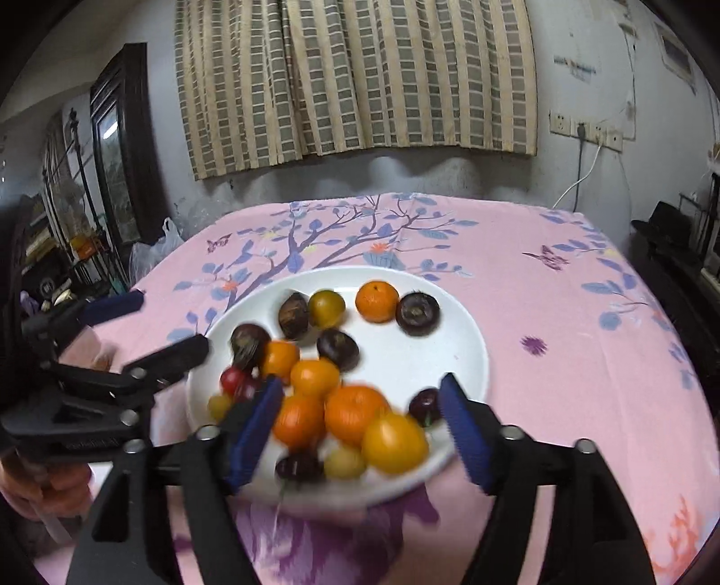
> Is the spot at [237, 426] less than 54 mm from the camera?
no
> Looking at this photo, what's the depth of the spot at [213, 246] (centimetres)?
50.6
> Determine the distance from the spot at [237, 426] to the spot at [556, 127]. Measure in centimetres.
113.3
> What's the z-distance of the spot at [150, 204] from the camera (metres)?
1.148
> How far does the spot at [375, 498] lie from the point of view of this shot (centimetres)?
12.5
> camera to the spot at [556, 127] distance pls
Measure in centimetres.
63.7
